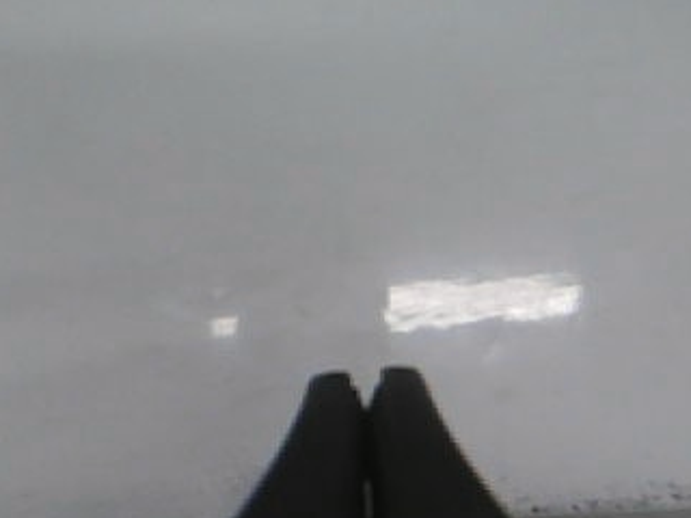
The spot at pixel (499, 411) lies at roughly 17 centimetres from the camera.
The spot at pixel (283, 46) lies at roughly 17 centimetres from the camera.
The spot at pixel (597, 188) lies at roughly 18 centimetres from the camera.
The spot at pixel (579, 281) lies at roughly 18 centimetres from the camera.
The spot at pixel (607, 251) lies at roughly 18 centimetres from the camera.
The spot at pixel (87, 512) lies at roughly 17 centimetres from the camera.
The range from the camera to the spot at pixel (340, 281) is 18 centimetres.
